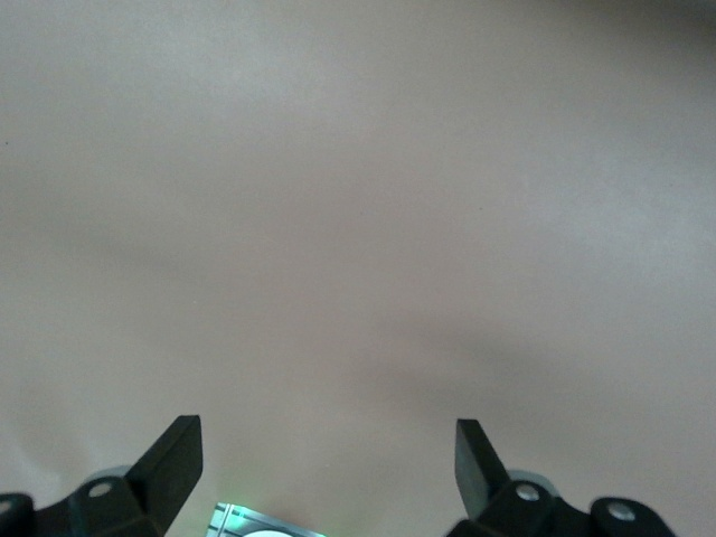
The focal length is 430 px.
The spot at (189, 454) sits 0.141 metres from the camera.
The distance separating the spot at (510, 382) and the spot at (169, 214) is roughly 0.525 metres.
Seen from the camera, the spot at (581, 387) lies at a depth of 0.609 metres.
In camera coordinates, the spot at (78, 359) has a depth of 0.625 metres.
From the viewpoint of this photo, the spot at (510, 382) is 0.611 metres away.
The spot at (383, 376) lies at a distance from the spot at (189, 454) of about 0.492 metres.
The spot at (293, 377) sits 0.621 metres from the camera.
